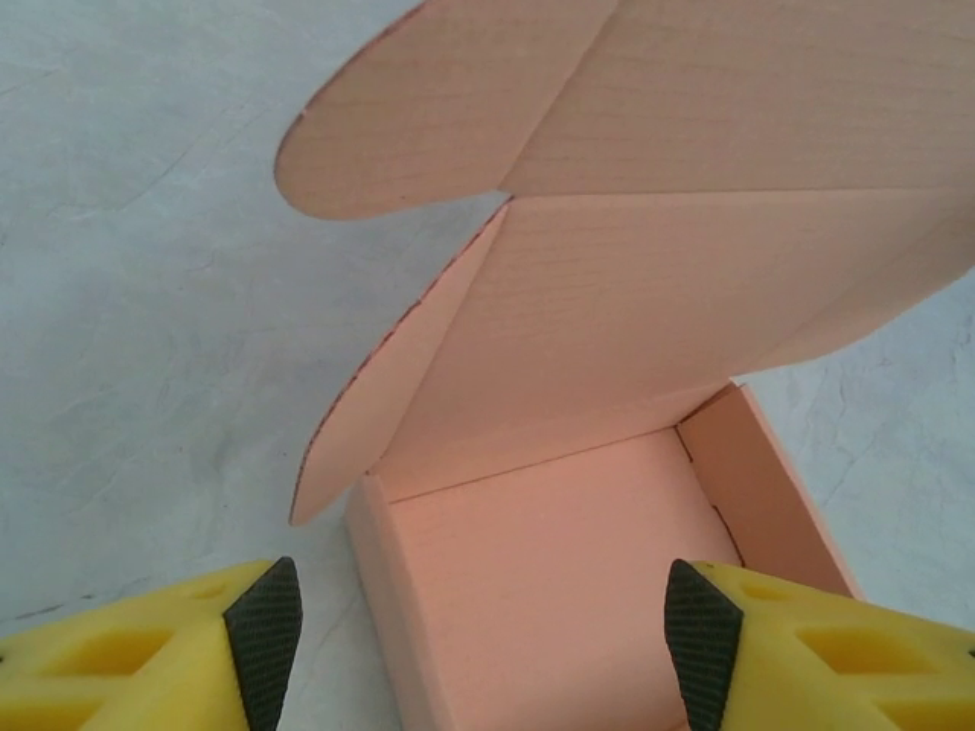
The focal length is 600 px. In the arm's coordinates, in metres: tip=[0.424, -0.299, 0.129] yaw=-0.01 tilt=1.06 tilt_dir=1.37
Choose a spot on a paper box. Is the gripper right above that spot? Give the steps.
Paper box: at (736, 178)
Going straight down, the gripper lands at: (377, 665)
Offset right in the image ≈ 0.031 m
Offset up in the image ≈ 0.060 m
Image right, in the arm's axes = (cos(yaw), sin(yaw)) = (cos(-0.01), sin(-0.01)) = (1.000, -0.010)
Image up, in the arm's axes = (-sin(yaw), cos(yaw)) = (0.010, 1.000)
Move = offset right × image right + offset up × image up = 0.031 × (1.000, -0.010) + 0.060 × (0.010, 1.000) = (0.032, 0.060) m
Goal = tip + move = (0.424, -0.299) + (0.032, 0.060) = (0.456, -0.239) m
Length of the move = √(0.032² + 0.060²) = 0.068 m
Lined up (within 0.02 m)? 0.068 ≥ 0.02, so no
